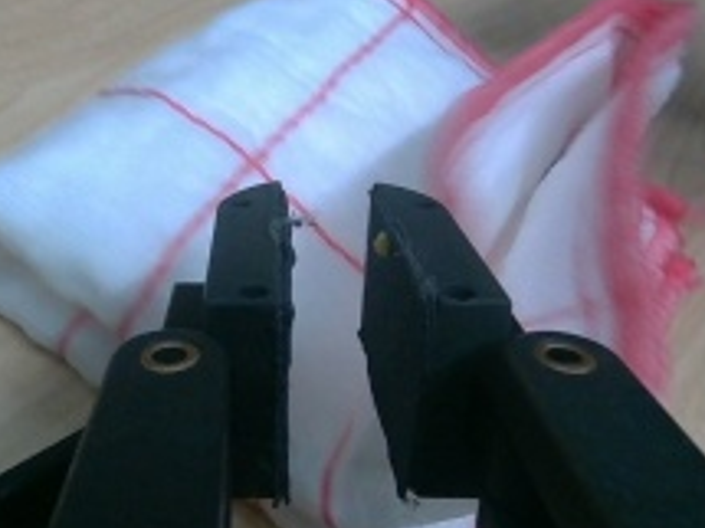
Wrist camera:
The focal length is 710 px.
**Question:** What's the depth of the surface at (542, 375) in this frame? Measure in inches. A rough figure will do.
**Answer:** 3 in

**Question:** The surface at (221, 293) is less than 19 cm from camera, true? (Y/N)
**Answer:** Y

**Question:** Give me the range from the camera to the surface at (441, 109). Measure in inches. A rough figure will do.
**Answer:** 7 in

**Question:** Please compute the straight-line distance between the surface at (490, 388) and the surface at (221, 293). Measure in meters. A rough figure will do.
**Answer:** 0.03 m

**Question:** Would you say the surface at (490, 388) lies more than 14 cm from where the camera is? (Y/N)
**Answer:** N

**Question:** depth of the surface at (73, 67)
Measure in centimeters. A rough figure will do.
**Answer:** 18 cm

